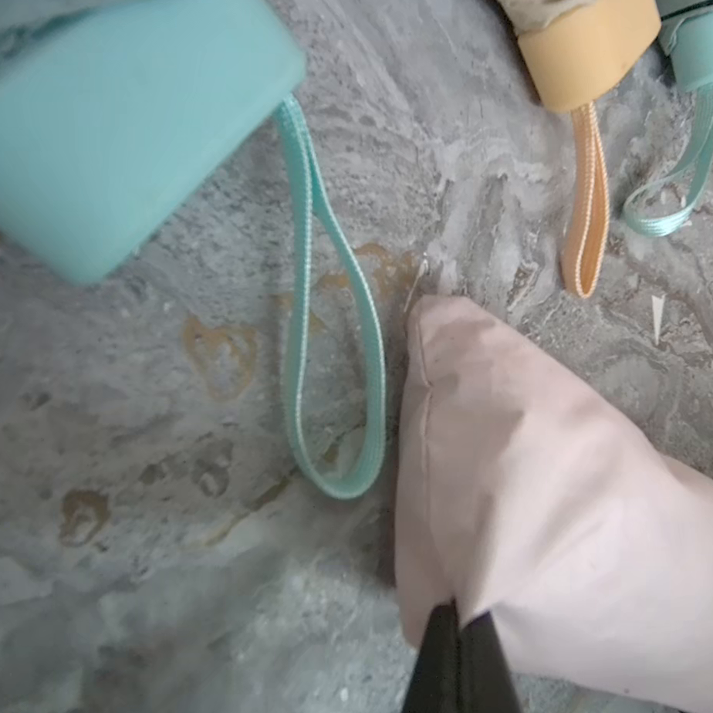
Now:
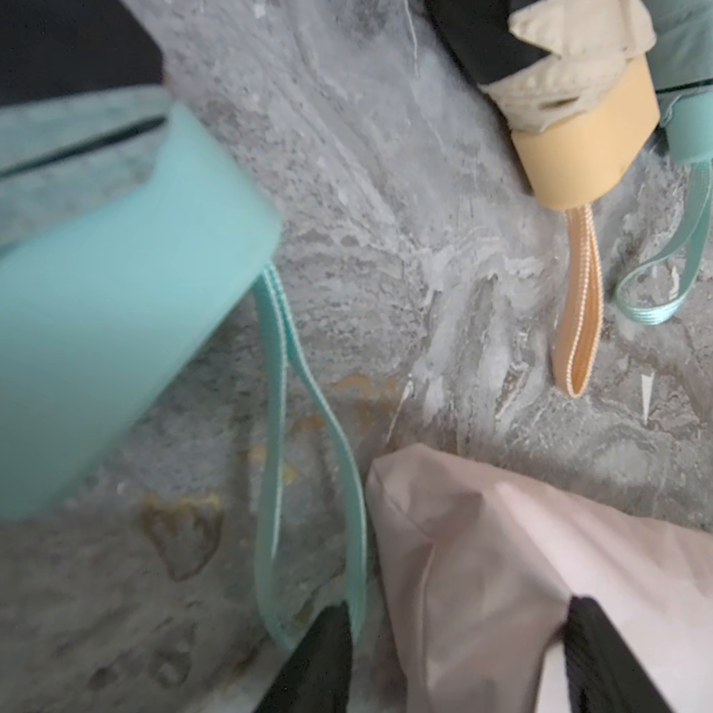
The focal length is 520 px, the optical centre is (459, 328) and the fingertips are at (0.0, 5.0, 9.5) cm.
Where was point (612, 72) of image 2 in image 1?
out of view
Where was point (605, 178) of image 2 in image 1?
[607, 75]
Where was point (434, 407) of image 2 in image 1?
[449, 288]
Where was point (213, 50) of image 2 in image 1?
out of view
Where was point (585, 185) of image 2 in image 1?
[588, 82]
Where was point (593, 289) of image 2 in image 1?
[598, 190]
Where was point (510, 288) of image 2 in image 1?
[519, 189]
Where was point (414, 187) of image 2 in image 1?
[426, 80]
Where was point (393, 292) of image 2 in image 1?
[408, 174]
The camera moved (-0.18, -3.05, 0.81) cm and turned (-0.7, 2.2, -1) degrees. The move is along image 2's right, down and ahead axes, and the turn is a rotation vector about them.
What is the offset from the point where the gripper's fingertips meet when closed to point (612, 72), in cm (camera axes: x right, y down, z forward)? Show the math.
Same point in image 1: out of view, so can't triangulate
Depth ≈ 12.7 cm
Right of the camera ≈ 3.8 cm
Down from the camera ≈ -5.9 cm
Offset = (right, down, depth) - fingertips = (3.8, -5.9, 12.7) - (0.0, 5.0, 9.5) = (3.8, -10.9, 3.2) cm
Between the fingers? no
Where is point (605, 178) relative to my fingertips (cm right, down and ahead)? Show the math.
Same point in image 1: (607, 75)
Lens distortion: small
Corrected for the turn = (607, 75) rotated by (0.7, -2.2, 1) degrees = (591, 72)
Disparity in y = 72 - 178 = -106 px
Pixels from centre = 72 - 328 = -256 px
Depth = (focal length * move down - pixels from centre * move ahead) / disparity = (520 * (-3.05) - (-256) * 0.81) / (-106) = (-1586 - (-207.36)) / (-106) = -1378.64 / (-106) = 13.0 cm
Right of the camera ≈ 3.7 cm
Down from the camera ≈ -3.5 cm
Offset = (right, down, depth) - fingertips = (3.7, -3.5, 13.0) - (0.0, 5.0, 9.5) = (3.7, -8.5, 3.5) cm
Between the fingers? no
